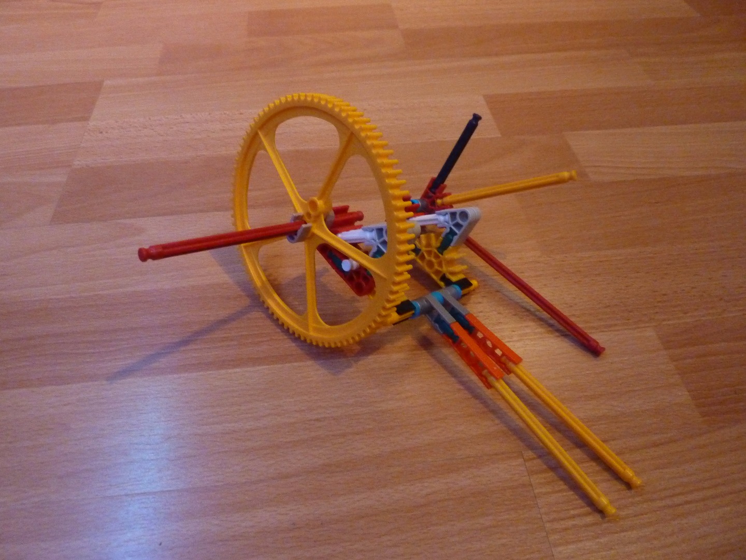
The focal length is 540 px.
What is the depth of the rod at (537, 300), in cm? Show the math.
Opposite edges: (465, 240), (602, 353)
Physical span: about 10.8 cm
Apparent span = sqrt((602 - 465)^2 + (353 - 240)^2) = 178 px
Depth = focal length * physical span / apparent span = 540 * 10.8 / 178 = 32.8 cm
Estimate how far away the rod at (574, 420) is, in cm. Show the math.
Opposite edges: (511, 364), (638, 485)
Physical span: about 9.0 cm
Apparent span = sqrt((638 - 511)^2 + (485 - 364)^2) = 175 px
Depth = focal length * physical span / apparent span = 540 * 9.0 / 175 = 27.8 cm
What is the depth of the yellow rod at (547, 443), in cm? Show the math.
Opposite edges: (494, 378), (611, 514)
Physical span: about 8.8 cm
Apparent span = sqrt((611 - 494)^2 + (514 - 378)^2) = 179 px
Depth = focal length * physical span / apparent span = 540 * 8.8 / 179 = 26.5 cm
